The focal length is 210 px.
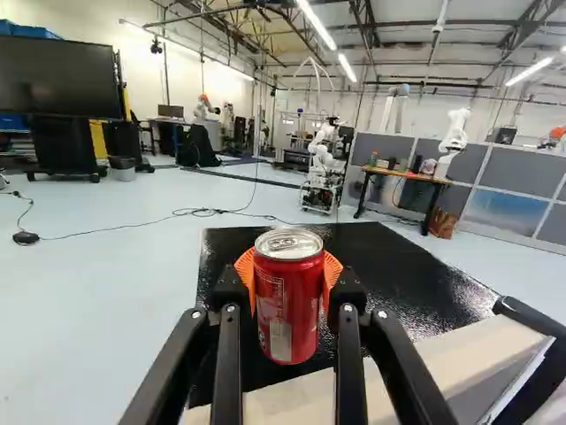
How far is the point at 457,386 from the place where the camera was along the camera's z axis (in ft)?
0.664

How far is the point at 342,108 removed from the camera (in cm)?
718.4

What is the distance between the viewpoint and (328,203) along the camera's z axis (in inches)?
119.87

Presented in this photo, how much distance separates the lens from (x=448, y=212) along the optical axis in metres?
3.112

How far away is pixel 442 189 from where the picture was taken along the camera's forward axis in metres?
3.048

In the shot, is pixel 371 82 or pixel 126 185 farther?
pixel 371 82

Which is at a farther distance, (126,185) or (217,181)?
(217,181)

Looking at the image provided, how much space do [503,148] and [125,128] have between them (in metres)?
5.370

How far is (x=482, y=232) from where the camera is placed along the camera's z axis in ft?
9.864

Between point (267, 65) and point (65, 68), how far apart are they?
6.364m

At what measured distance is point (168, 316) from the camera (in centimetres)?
112.6

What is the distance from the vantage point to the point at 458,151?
2.287m

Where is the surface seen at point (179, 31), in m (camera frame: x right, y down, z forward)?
(-2.980, -5.033, 5.412)

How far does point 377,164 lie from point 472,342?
3177 millimetres

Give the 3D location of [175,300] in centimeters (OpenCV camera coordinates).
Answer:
(-68.4, 45.5, 123.5)

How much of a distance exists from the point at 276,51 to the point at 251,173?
4.936 m

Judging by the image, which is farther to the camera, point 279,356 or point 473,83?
point 473,83

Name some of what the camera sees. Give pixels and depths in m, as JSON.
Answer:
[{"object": "red can", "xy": [289, 297], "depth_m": 0.162}]
